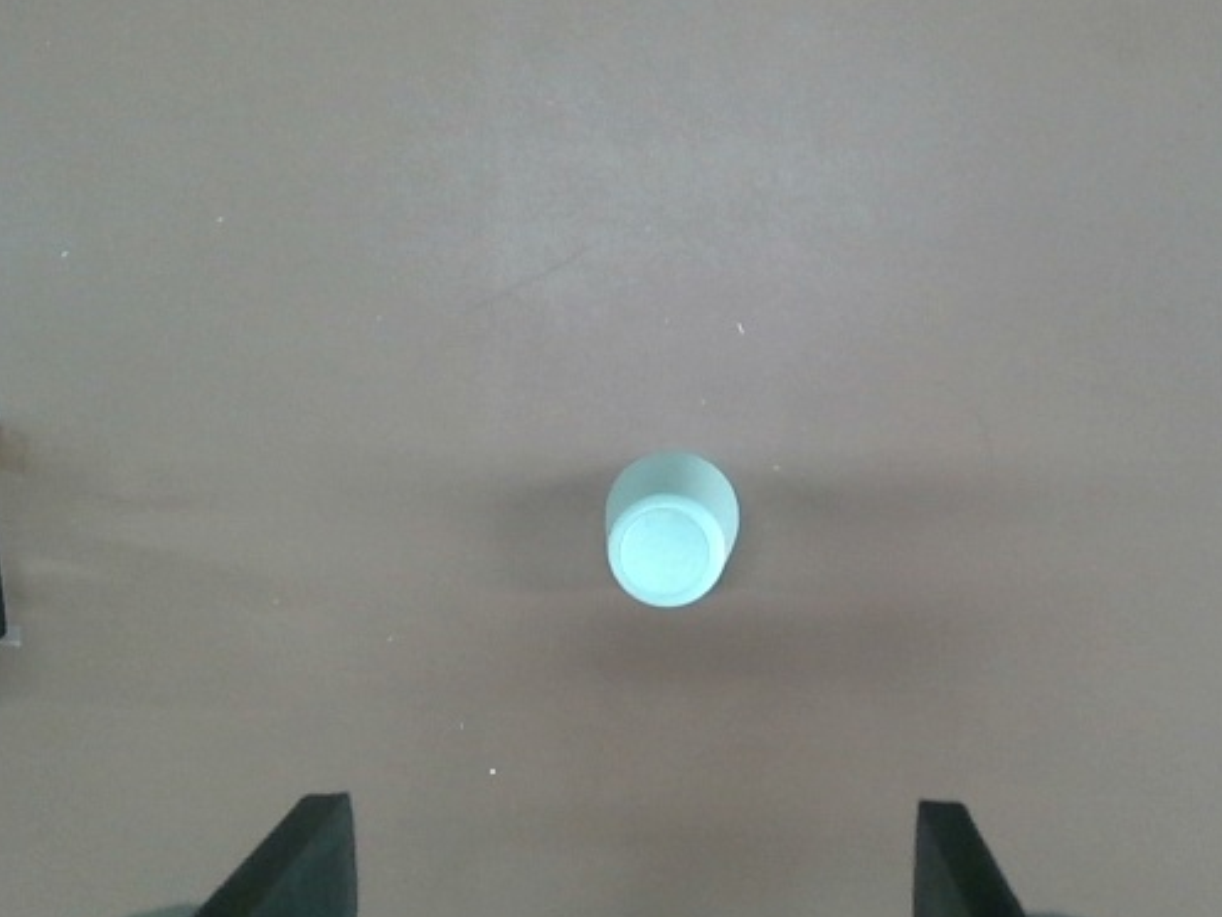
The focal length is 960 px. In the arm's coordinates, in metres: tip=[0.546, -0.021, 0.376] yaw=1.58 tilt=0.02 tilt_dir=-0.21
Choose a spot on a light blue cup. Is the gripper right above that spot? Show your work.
Light blue cup: pixel (671, 516)
Where the gripper would land: (682, 518)
Error right in the image ≈ -0.005 m
Error up in the image ≈ 0.001 m
Image right, in the arm's axes = (cos(yaw), sin(yaw)) = (cos(1.58), sin(1.58)) = (-0.009, 1.000)
Image up, in the arm's axes = (-sin(yaw), cos(yaw)) = (-1.000, -0.009)
Move = error right × image right + error up × image up = -0.005 × (-0.009, 1.000) + 0.001 × (-1.000, -0.009) = (-0.001, -0.005) m
New position = tip + move = (0.546, -0.021) + (-0.001, -0.005) = (0.545, -0.026) m
Length of the move = √((-0.001)² + (-0.005)²) = 0.005 m
Lined up (within 0.02 m)? 0.005 < 0.02, so yes
